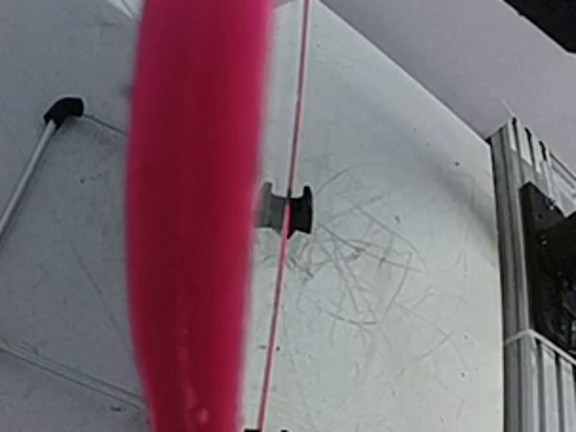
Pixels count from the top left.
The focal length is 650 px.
What's the depth to the spot at pixel [464, 324] (cm)? Just the number.
49.2
what is distance of the spot at pixel [462, 231] to the camera
(in cm) Just the number.
56.6
The spot at pixel [527, 341] is how far from the camera (cm)? Just the number.
51.5
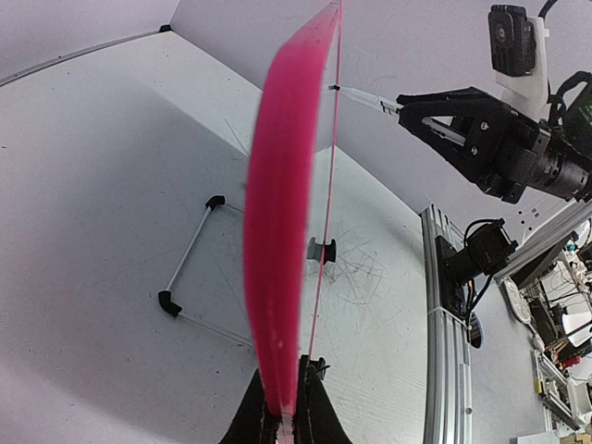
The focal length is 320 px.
What's the depth to the spot at pixel [315, 358] (cm)? Just the number.
31.5
what is distance of the spot at pixel [432, 14] to the camera
(in cm) Just the number.
46.7
The spot at pixel [32, 228] is how far from the camera (cm)? Just the number.
22.3
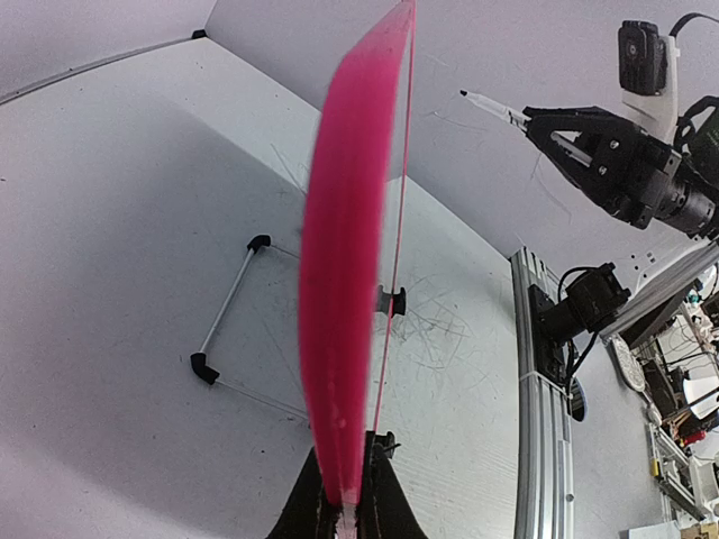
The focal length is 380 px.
What's the depth to the spot at pixel [202, 100] (cm)? Just the number.
46.1
what is distance of the spot at pixel [123, 298] to the camera
(in cm) Just the number.
25.9
The spot at pixel [251, 380] is how far from the camera (cm)? Just the number.
28.2
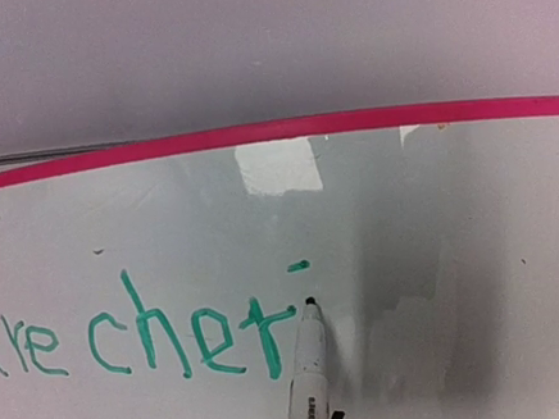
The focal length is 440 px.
What's the depth to the spot at pixel [23, 101] (cm)? Just the number.
65.6
what is distance of the spot at pixel [382, 237] to the camera
(in cm) Just the number.
13.0
The spot at pixel [389, 335] is how far from the camera (cm)? Just the number.
13.8
